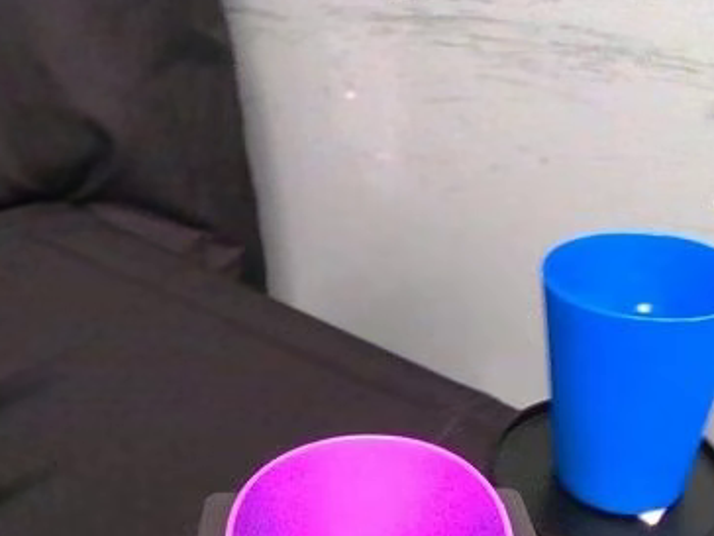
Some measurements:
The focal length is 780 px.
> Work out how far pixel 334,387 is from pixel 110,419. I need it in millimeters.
About 144 millimeters apart.
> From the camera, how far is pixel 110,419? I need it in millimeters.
That's 480 millimeters.
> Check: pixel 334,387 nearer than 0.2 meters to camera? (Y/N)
N
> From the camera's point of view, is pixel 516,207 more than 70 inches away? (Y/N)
N
